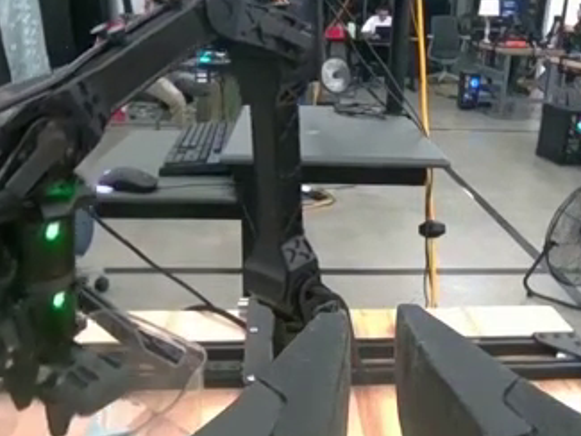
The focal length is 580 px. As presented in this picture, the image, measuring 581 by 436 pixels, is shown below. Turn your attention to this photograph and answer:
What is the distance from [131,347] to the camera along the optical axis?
657mm

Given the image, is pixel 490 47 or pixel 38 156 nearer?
pixel 38 156

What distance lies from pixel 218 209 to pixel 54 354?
2.413 ft

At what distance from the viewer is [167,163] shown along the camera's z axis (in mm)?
1278

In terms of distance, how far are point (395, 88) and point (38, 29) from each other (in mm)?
4225

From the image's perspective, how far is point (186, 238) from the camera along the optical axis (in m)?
3.215

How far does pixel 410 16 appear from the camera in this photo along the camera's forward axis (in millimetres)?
1488

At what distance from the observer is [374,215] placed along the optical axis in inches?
143.20

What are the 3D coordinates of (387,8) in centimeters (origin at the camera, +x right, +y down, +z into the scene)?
(26.1, -56.3, 155.3)

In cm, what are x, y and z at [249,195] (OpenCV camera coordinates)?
(-7.9, -4.3, 114.9)

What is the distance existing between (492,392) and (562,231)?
9.329 feet

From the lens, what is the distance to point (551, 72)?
522.1cm

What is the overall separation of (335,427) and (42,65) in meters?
5.319

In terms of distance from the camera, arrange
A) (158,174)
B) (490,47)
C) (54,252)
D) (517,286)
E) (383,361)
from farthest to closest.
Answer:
(490,47) > (517,286) > (158,174) > (383,361) > (54,252)

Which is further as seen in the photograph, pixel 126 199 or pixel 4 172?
pixel 126 199

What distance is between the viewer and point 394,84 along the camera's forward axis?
1517 millimetres

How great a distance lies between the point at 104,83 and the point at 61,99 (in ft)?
0.130

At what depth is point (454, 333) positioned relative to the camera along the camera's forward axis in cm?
8.9

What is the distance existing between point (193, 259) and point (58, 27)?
333.6cm

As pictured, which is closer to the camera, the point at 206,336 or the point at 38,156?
the point at 38,156

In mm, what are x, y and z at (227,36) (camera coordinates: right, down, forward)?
(-52, -154, 498)

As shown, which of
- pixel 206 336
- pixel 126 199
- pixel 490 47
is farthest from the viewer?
pixel 490 47

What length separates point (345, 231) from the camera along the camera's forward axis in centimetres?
339.0
